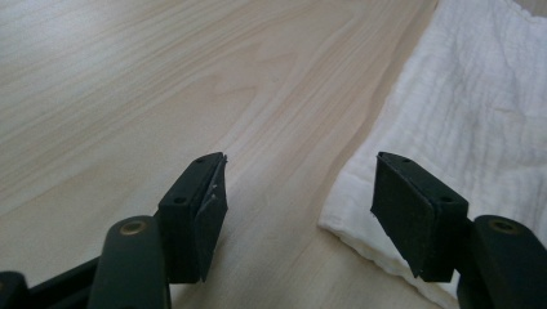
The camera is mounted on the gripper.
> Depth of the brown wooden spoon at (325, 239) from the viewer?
I can't tell, because I don't see any brown wooden spoon.
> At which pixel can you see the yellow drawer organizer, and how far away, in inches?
I don't see the yellow drawer organizer anywhere in the frame.
> From the camera, how far is the cloth at (479, 108)?
7.4 in
